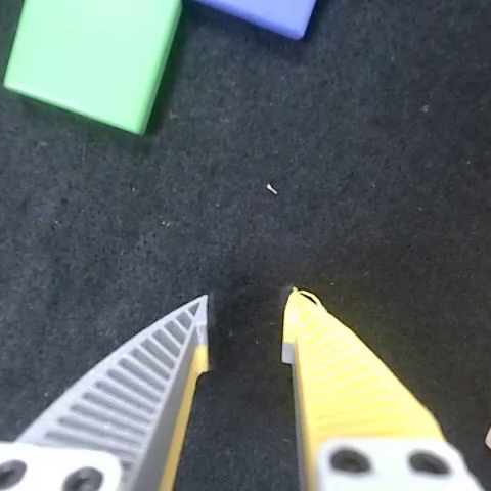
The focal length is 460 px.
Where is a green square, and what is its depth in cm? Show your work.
Location: (87, 56)
Opposite edges: (18, 25), (162, 68)
Span in pixels = sqrt((162 - 18)**2 + (68 - 25)**2) = 150 px
True span ~ 3.7 cm
Depth = focal length * true span / span in pixels = 460 * 3.7 / 150 = 11.3 cm
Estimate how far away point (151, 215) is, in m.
0.131
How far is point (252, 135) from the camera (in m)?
0.130
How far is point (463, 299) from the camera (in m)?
0.140
